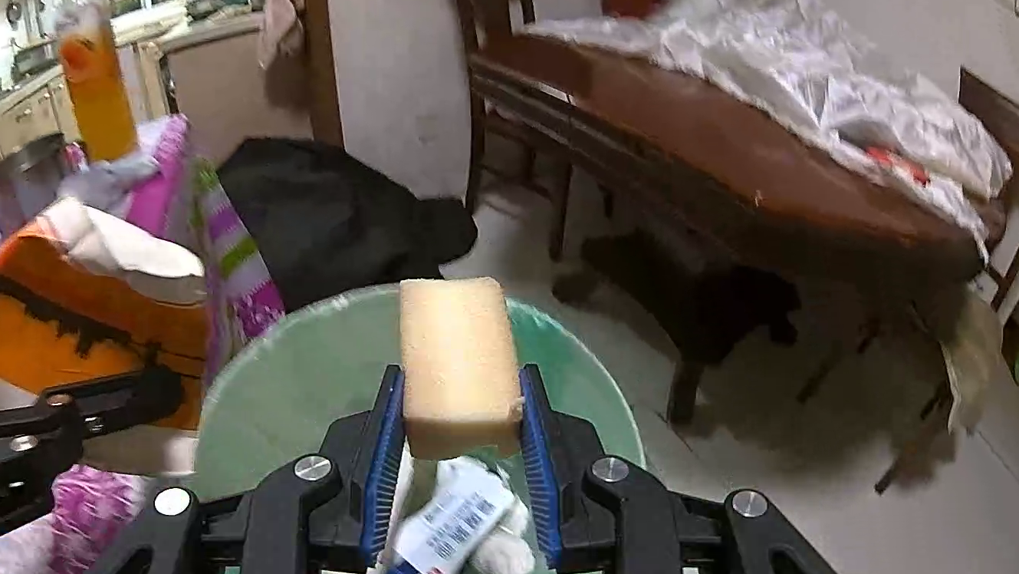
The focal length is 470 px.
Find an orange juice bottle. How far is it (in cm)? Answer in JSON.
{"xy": [86, 34], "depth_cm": 43.1}
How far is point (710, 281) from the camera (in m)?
1.024
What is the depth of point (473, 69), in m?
0.823
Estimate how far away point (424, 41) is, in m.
1.499
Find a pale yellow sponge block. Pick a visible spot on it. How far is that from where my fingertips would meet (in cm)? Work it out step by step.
Where the fingertips would meet: pixel (466, 388), depth ~ 12.9 cm
Pale yellow sponge block: pixel (456, 343), depth ~ 13.1 cm
Forward = object depth - fingertip depth = 13.1 - 12.9 = 0.2 cm
Right of the fingertips ~ -0.3 cm
Down from the fingertips ~ -1.3 cm
Total distance = sqrt(forward**2 + right**2 + down**2) = sqrt(0.2**2 + (-0.3)**2 + (-1.3)**2) = 1.3 cm
